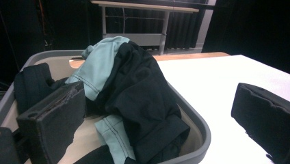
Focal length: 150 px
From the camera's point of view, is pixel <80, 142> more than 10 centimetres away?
yes
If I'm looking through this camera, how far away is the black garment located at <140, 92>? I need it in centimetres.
~15.9 centimetres
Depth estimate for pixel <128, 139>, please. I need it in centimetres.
~15.5 centimetres
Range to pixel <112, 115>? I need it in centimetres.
~17.3 centimetres
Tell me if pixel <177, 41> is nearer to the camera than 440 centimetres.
yes
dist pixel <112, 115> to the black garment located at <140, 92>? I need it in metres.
~0.045 metres
